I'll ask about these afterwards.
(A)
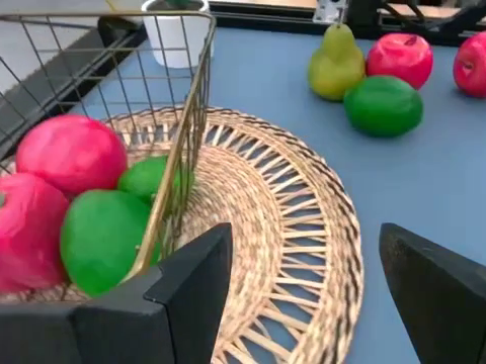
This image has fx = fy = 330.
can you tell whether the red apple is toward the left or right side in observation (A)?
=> Right.
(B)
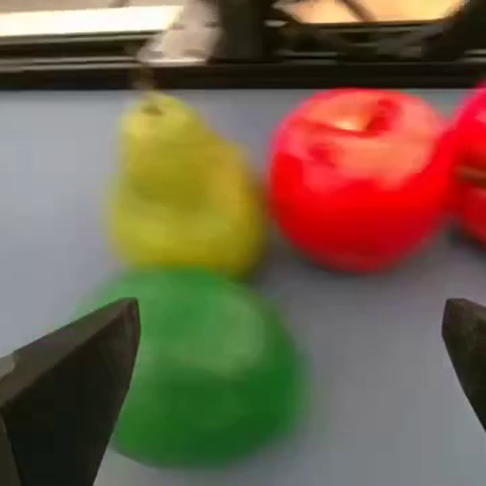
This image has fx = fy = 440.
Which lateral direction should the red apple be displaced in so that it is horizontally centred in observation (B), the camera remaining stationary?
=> Left.
